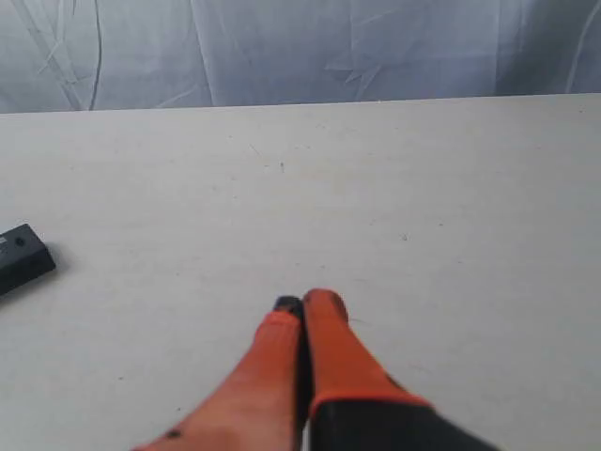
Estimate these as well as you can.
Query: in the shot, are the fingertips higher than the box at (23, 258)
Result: No.
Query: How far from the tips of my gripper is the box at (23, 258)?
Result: The Euclidean distance from the gripper fingertips to the box at (23, 258) is 0.359 m.
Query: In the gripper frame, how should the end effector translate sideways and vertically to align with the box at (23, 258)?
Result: The in-plane displacement from the gripper axis to the box at (23, 258) amounts to 0.230 m to the left and 0.105 m down.
